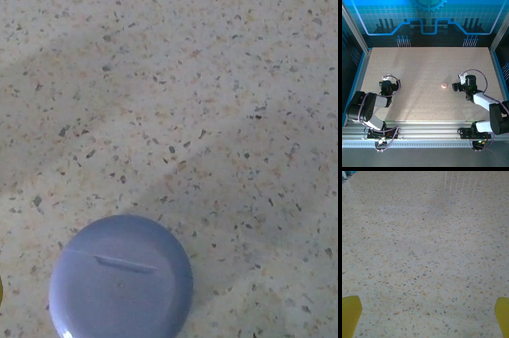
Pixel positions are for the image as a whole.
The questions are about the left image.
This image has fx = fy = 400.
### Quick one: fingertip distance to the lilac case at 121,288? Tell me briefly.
From the fingertips, the distance to the lilac case at 121,288 comes to 0.048 meters.

